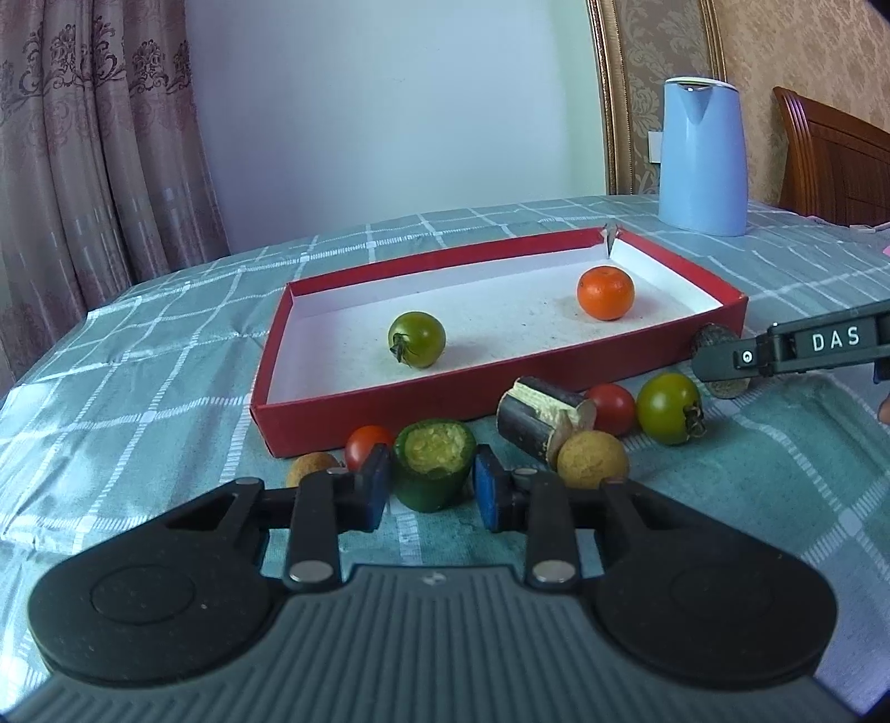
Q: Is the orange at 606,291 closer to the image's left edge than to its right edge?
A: No
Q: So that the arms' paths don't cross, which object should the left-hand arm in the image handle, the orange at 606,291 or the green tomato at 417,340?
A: The green tomato
